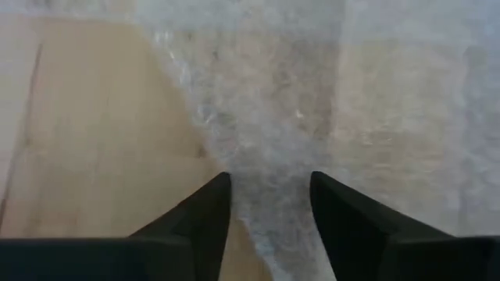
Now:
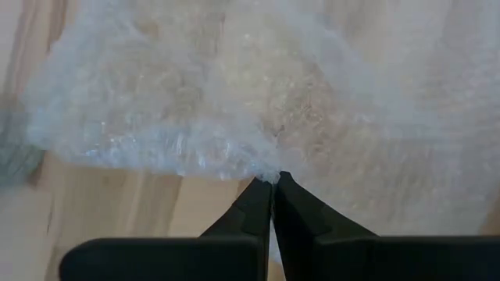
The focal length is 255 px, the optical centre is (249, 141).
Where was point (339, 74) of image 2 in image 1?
out of view
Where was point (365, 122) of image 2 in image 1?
out of view
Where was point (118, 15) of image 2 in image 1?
out of view
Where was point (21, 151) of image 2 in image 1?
out of view
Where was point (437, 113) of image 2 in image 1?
out of view
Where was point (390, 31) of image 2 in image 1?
out of view
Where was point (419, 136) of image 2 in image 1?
out of view
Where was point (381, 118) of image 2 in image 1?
out of view
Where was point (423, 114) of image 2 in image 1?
out of view
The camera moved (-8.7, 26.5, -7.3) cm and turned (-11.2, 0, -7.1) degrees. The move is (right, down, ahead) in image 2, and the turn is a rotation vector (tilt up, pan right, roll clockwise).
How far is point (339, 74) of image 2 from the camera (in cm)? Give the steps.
Same point in image 1: out of view, so can't triangulate
Depth by eye ≈ 20.6 cm
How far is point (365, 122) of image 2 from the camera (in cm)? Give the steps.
Same point in image 1: out of view, so can't triangulate
Depth by eye ≈ 21.2 cm
